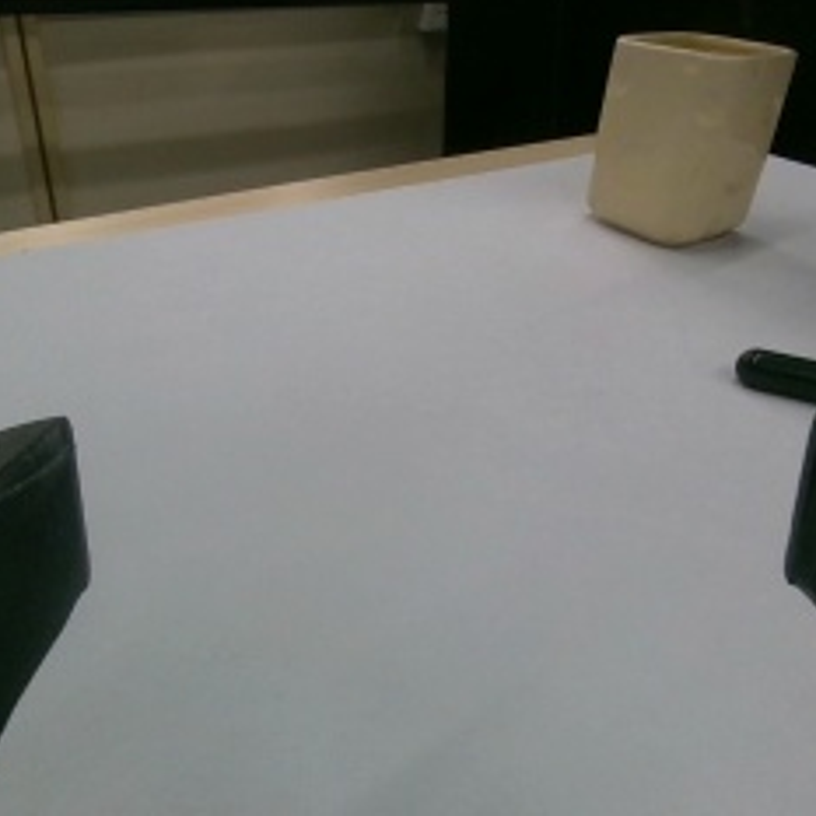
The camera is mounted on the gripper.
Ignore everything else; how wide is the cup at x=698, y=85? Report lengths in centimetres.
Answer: 9.4 centimetres
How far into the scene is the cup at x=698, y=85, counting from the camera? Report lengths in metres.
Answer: 0.404 metres
